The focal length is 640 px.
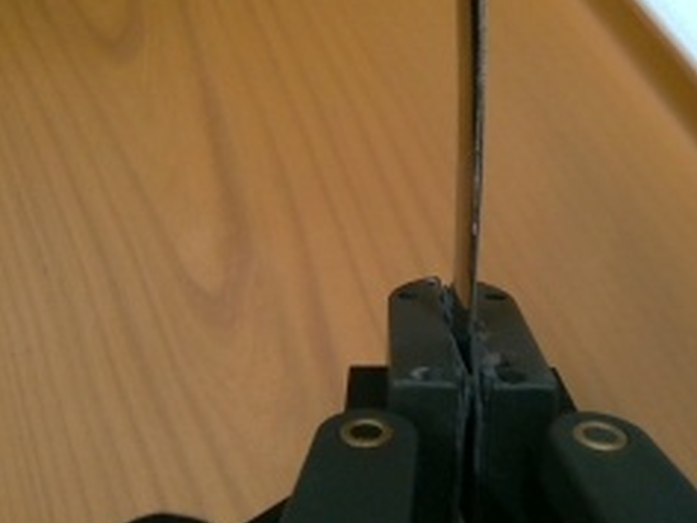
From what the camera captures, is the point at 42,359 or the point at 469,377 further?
the point at 42,359

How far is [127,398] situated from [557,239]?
120 millimetres

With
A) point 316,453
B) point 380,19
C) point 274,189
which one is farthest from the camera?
point 380,19

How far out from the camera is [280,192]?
18.6cm

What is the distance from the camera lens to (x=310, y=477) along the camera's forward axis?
0.209ft

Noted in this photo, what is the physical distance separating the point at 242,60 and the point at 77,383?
0.362 ft

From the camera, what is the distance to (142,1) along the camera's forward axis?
0.738 ft

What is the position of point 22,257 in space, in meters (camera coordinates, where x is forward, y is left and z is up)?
(0.188, 0.093, 0.001)

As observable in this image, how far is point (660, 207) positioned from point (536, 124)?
0.042 m

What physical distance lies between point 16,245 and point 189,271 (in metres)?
0.054

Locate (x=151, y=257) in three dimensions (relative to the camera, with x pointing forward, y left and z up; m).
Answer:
(0.183, 0.055, 0.001)

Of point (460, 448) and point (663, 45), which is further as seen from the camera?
point (663, 45)

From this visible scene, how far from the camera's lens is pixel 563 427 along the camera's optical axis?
0.070 m

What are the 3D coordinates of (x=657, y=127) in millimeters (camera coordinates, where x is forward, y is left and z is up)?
(180, -89, 38)

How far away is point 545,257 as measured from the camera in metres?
0.168

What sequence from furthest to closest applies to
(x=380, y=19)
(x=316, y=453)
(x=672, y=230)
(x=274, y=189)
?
(x=380, y=19), (x=274, y=189), (x=672, y=230), (x=316, y=453)

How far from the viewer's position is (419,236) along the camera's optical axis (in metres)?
0.175

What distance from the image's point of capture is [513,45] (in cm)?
19.8

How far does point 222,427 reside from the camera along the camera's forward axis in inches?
6.31

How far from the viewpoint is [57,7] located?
0.228 metres

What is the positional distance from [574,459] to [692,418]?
10.2 cm

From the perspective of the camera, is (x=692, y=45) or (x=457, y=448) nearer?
(x=457, y=448)
